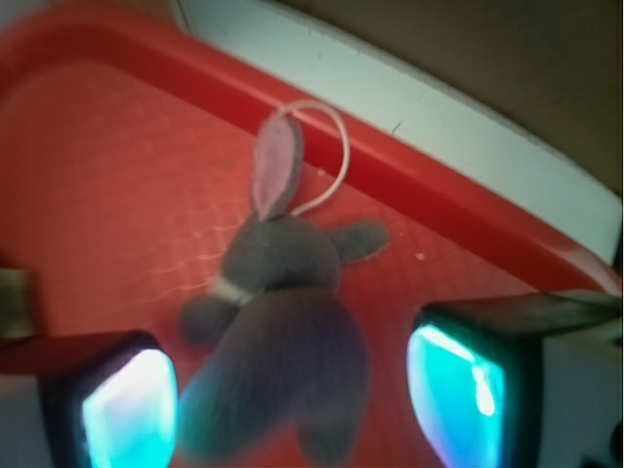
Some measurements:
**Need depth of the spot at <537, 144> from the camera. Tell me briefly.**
Roughly 0.132 m.

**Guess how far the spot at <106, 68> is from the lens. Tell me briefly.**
About 0.119 m.

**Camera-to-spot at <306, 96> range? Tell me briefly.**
0.108 m from the camera.

